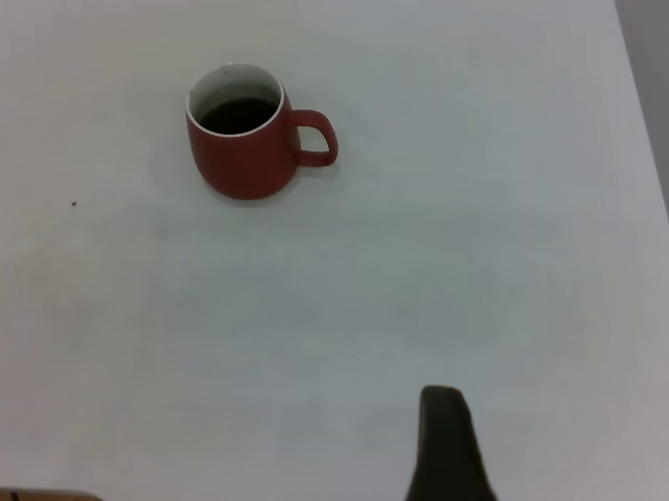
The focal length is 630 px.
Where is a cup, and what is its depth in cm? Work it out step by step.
Position in the image: (243, 157)
Edges: (222, 66), (285, 185)
Apparent size = √((285 - 222)² + (185 - 66)²) = 135 px
True size ≈ 11.5 cm
Distance from the camera = focal length × true size / apparent size = 630 × 11.5 / 135 = 53.7 cm
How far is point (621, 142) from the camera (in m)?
0.60
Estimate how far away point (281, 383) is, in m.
0.49
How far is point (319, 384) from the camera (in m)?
0.49
